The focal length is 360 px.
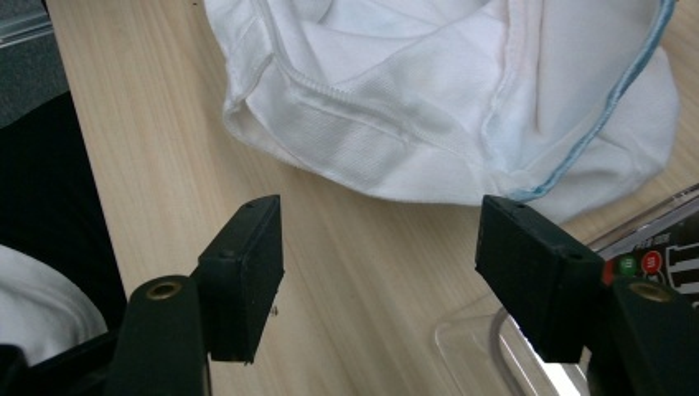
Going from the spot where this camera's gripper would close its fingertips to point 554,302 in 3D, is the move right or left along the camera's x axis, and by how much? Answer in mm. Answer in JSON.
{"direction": "right", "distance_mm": 32}

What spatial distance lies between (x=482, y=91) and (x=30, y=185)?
30.5cm

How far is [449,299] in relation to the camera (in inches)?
6.69

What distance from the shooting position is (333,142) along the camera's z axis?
12.8 centimetres

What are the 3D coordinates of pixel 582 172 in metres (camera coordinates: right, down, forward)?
(0.110, -0.012, 0.168)

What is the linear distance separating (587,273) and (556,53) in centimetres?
14.5

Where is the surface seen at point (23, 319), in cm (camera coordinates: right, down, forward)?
(-16.2, 6.1, 17.8)

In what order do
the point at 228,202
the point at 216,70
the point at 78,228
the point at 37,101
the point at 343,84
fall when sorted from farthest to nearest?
the point at 37,101, the point at 78,228, the point at 216,70, the point at 228,202, the point at 343,84

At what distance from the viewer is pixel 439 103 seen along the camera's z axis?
0.485ft

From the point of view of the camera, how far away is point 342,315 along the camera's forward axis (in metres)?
0.167

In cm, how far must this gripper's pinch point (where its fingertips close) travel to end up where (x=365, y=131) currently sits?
3.4

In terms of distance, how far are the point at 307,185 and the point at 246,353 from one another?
0.123 meters

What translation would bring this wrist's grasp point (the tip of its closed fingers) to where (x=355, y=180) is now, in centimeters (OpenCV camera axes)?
(-0.6, -1.3, 2.0)

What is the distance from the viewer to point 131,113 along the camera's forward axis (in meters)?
0.203

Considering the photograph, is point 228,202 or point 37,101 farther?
point 37,101

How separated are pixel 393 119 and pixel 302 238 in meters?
0.080

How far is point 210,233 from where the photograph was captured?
7.09 inches

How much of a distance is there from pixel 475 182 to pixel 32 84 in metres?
1.184

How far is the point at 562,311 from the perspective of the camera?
70 mm

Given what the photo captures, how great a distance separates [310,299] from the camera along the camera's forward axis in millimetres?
170

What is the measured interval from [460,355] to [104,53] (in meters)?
0.262

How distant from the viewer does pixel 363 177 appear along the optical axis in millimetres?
132

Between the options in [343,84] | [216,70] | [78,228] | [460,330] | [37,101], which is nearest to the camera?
[343,84]

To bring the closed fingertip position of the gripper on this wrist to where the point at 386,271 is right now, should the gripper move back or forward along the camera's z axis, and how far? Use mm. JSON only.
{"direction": "forward", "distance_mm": 62}

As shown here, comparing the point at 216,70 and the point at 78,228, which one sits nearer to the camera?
the point at 216,70

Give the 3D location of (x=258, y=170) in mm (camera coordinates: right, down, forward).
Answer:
(-49, -14, 192)

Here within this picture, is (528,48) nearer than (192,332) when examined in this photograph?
No
